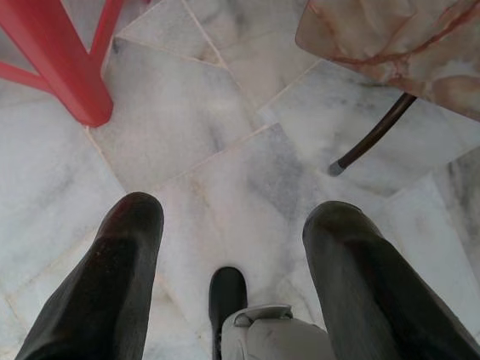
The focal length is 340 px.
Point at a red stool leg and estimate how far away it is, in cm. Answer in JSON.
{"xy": [38, 25], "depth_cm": 42.4}
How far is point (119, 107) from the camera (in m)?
0.685
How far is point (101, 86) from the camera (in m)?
0.611
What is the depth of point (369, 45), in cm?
41.4
